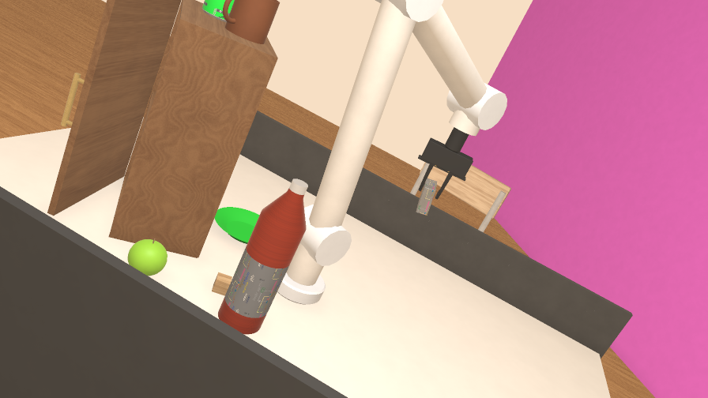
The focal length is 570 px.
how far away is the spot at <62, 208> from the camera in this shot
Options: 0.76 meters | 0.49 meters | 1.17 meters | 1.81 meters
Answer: 1.17 meters
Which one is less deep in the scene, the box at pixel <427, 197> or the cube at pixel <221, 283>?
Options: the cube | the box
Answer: the cube
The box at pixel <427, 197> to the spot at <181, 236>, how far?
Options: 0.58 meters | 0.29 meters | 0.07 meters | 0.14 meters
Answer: 0.58 meters
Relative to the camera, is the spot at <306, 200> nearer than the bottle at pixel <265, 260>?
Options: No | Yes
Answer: No
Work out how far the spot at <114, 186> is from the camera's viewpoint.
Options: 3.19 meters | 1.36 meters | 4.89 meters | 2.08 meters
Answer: 1.36 meters
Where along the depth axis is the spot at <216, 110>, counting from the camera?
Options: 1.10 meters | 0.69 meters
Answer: 1.10 meters
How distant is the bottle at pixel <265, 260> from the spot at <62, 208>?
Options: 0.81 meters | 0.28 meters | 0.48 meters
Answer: 0.48 meters
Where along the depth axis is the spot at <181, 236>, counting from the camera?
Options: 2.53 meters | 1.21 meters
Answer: 1.21 meters
